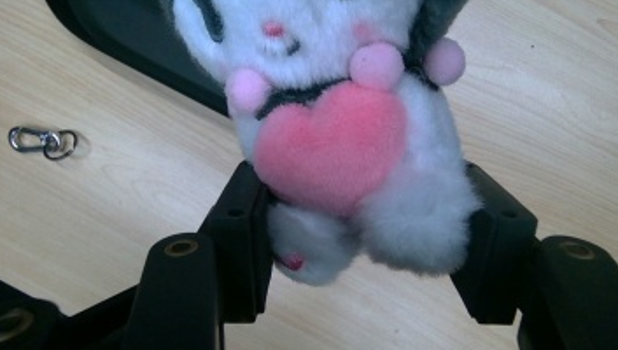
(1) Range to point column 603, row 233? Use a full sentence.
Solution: Measured from the camera, point column 603, row 233 is 295 mm away.
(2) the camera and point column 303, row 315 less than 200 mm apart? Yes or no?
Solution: no
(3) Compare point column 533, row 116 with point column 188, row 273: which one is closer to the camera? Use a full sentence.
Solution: Of point column 533, row 116 and point column 188, row 273, nearest the camera position is point column 188, row 273.
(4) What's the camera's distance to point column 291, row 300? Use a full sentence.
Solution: From the lens, point column 291, row 300 is about 327 mm away.
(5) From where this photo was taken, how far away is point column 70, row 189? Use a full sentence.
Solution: The estimated depth of point column 70, row 189 from the camera is 341 mm.
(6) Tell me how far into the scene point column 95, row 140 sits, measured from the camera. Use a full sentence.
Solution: The distance from the camera to point column 95, row 140 is 335 mm.
